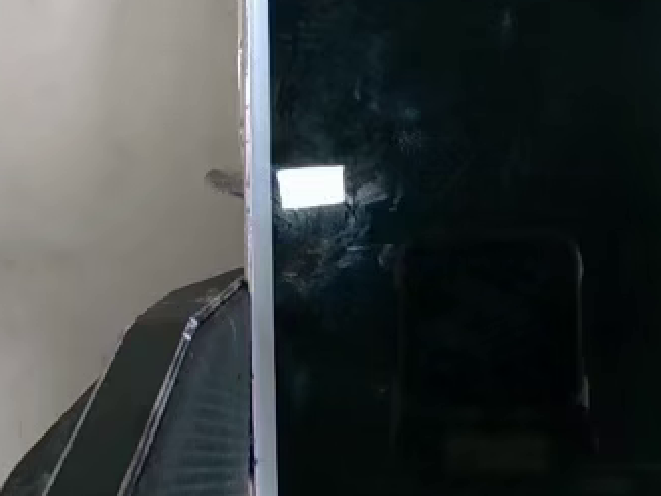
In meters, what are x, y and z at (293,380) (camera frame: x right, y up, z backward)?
(-0.004, -0.015, -0.094)

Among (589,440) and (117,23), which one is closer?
(589,440)

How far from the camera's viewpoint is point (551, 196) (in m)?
0.090

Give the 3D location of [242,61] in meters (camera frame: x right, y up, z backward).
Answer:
(-0.011, 0.023, -0.100)

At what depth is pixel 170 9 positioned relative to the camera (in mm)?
117

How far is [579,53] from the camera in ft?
0.303

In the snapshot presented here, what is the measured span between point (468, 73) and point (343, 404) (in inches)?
1.64

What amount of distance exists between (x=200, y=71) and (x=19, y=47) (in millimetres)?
27

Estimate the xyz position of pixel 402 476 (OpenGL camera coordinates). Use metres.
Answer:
(0.008, -0.026, -0.090)

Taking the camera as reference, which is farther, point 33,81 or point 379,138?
point 33,81

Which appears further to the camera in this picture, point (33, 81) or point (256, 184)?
point (33, 81)

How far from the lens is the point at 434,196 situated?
0.092 meters

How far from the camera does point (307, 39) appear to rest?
0.319 feet

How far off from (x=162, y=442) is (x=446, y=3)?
0.061 metres

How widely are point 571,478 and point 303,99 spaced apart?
0.054 m

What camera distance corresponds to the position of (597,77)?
0.300 feet

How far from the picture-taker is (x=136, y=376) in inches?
2.84

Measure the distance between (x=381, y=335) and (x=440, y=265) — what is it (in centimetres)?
1.0

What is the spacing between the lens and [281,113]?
0.317 feet

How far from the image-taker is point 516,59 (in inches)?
3.67

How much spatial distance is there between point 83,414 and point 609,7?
0.073 m
